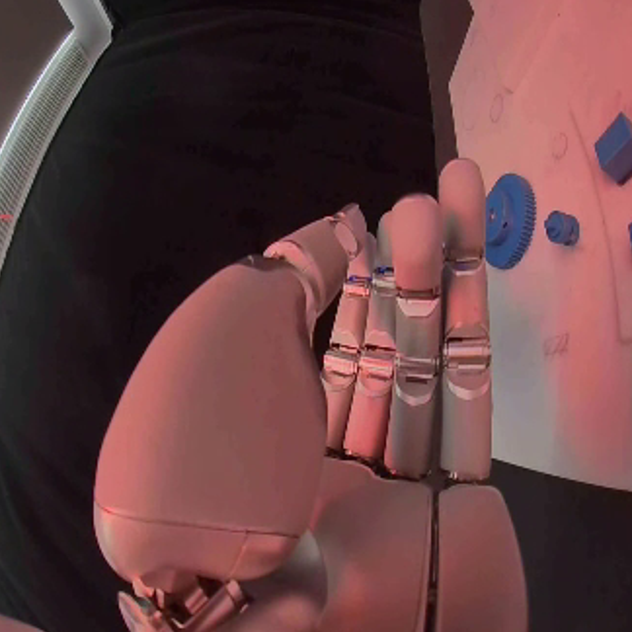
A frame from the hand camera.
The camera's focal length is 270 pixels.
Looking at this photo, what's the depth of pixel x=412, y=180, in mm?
I'd say 639 mm.
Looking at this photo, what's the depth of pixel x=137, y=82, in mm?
I'd say 733 mm.
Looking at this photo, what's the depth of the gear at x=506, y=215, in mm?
I'd say 161 mm.
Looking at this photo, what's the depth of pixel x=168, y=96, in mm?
I'd say 706 mm.
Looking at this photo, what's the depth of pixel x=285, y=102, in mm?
I'd say 684 mm.
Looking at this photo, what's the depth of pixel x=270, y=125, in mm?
I'd say 671 mm.
